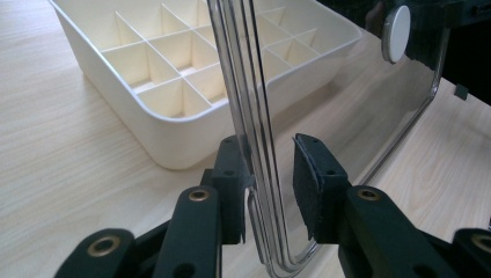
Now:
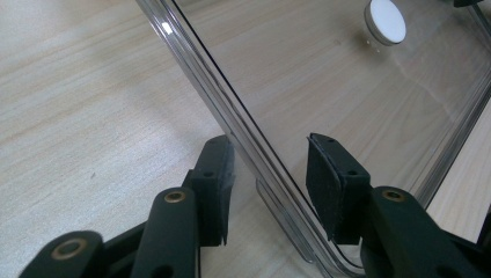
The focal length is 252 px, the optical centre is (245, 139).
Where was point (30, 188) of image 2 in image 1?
out of view
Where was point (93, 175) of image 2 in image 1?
out of view
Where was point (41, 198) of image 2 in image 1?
out of view
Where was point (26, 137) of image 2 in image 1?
out of view
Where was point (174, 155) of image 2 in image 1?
out of view
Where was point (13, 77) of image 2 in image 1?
hidden
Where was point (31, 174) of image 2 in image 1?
out of view
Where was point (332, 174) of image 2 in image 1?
on the gripper
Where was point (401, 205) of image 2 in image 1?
on the gripper
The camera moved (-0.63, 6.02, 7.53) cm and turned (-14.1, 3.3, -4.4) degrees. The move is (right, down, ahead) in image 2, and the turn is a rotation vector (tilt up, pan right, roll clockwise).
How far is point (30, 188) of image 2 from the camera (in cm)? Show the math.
Same point in image 1: out of view, so can't triangulate
Estimated depth ≈ 9.7 cm
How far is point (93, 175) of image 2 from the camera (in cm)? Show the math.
Same point in image 1: out of view, so can't triangulate
Estimated depth ≈ 10.5 cm
